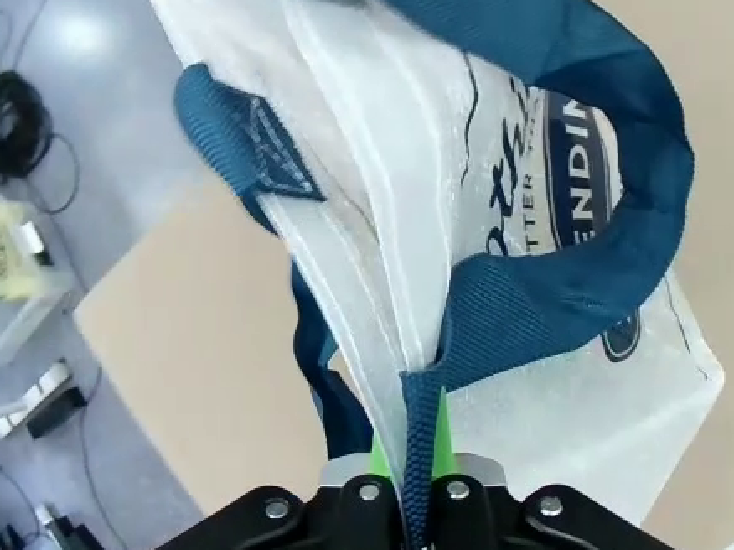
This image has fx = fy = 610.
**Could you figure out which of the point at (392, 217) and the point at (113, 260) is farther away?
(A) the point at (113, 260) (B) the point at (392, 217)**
(A)

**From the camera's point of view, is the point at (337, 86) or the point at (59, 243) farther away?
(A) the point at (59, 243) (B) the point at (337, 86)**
(A)

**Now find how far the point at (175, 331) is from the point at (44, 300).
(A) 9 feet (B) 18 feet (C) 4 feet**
(C)

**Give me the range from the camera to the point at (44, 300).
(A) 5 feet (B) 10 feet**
(A)

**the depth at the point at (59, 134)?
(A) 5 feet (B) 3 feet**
(A)

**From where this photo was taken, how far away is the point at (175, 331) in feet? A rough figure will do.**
2 feet

